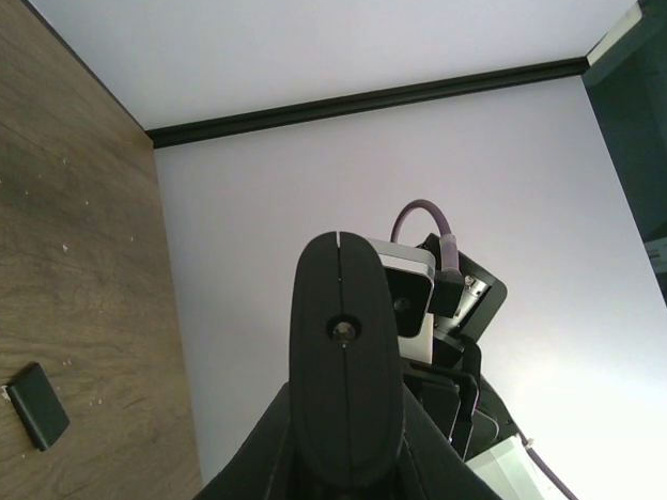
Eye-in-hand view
3D dist pixel <106, 319> to pixel <297, 136> - 53.1 centimetres.
3D dist pixel <658, 126> to pixel <559, 292> - 175.2 centimetres.
3D dist pixel <24, 420> to pixel <86, 434> - 9.0 centimetres.
pixel <106, 319> distance from lens - 49.4 centimetres.
